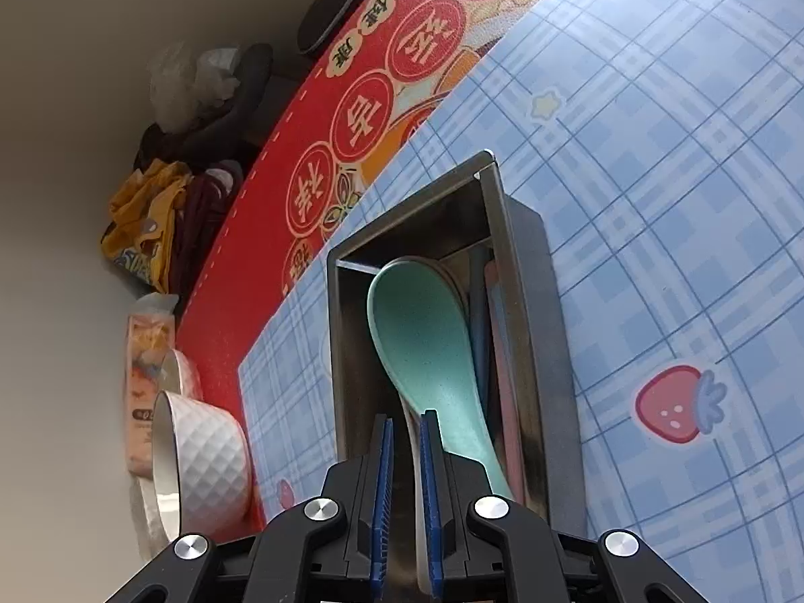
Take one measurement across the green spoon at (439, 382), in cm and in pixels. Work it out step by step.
Actual size: about 3.0 cm
Edges: (400, 393), (474, 373)
Apparent size = sqrt((474 - 400)^2 + (393 - 373)^2) = 77 px
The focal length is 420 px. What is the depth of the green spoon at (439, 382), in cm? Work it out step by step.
Depth = focal length * actual size / apparent size = 420 * 3.0 / 77 = 16.4 cm
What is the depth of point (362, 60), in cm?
27.3
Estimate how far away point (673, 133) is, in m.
0.111
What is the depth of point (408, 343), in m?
0.161
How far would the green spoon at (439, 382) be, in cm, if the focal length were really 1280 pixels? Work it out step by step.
Depth = focal length * actual size / apparent size = 1280 * 3.0 / 77 = 49.9 cm
